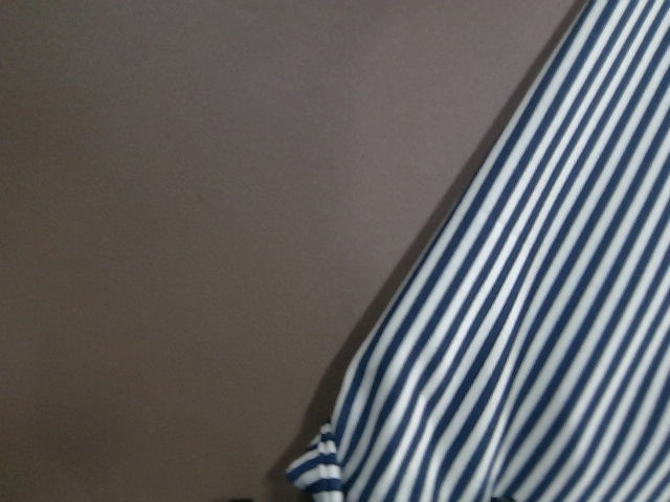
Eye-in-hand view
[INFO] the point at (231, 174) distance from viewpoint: 6 inches
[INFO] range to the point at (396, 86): 7 inches
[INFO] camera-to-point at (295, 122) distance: 6 inches
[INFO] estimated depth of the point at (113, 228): 6 inches
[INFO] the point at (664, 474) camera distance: 6 inches
